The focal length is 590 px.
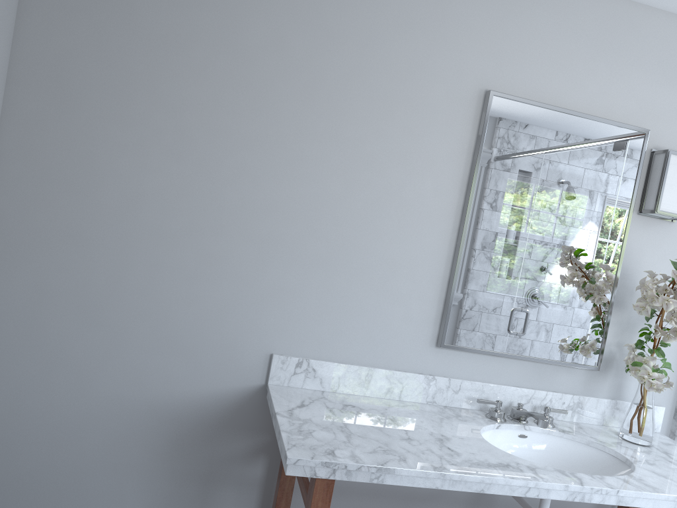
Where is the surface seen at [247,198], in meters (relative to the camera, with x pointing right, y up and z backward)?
(-0.32, 0.19, -2.05)

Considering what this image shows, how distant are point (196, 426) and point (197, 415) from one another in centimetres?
4

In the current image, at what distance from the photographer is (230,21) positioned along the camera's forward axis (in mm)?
1990

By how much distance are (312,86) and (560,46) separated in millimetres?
978

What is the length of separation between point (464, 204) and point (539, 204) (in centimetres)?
29

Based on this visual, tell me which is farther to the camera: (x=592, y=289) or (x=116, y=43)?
(x=592, y=289)

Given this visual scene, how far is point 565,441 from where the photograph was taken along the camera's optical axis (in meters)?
2.18

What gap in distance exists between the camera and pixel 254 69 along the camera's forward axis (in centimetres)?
202

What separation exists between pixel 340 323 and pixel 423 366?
0.37 meters

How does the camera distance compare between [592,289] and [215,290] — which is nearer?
[215,290]

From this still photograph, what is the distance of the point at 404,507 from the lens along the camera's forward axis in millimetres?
2266

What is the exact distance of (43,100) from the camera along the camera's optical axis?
1.90 m

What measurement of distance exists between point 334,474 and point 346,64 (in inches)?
53.7

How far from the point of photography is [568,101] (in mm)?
2261

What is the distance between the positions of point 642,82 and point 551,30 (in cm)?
44

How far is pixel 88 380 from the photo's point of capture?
200 centimetres

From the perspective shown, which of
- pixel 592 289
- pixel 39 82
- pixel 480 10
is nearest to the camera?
pixel 39 82

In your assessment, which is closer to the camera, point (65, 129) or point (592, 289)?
point (65, 129)

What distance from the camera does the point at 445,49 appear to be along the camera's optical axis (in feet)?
7.05

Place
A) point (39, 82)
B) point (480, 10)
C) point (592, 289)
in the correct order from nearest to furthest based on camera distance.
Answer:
point (39, 82)
point (480, 10)
point (592, 289)

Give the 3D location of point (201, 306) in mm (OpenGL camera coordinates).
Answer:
(-477, -184, -2050)

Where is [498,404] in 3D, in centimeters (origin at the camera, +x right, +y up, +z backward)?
(60, -56, -219)

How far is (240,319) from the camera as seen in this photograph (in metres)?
2.08
